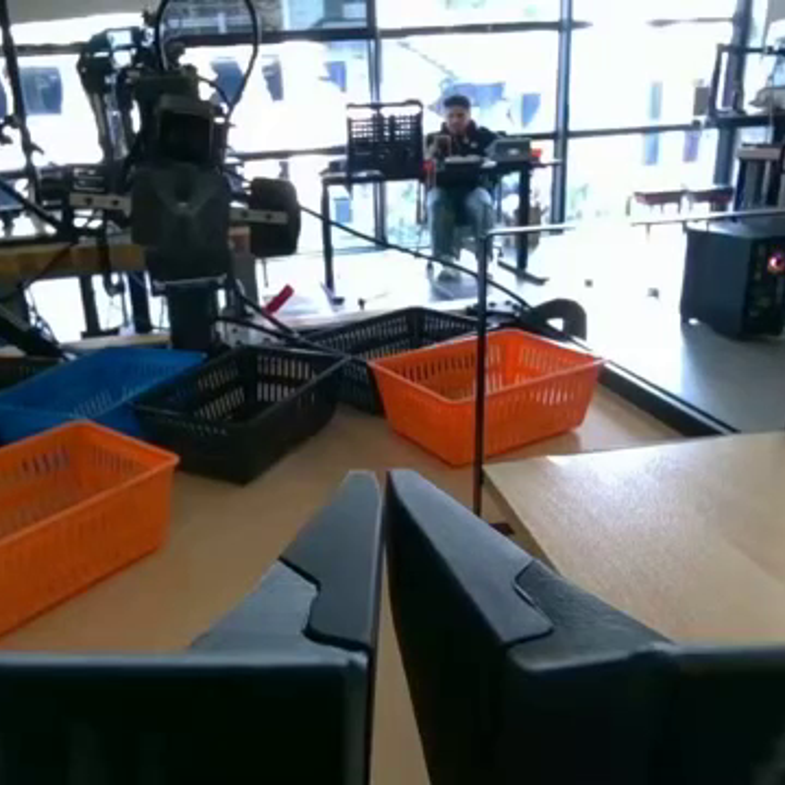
Along the tool axis, the orange basket near column 73, row 515 sits beyond the tool tip by 24.0 centimetres.
Horizontally, the orange basket near column 73, row 515 is offset from the gripper to the left.
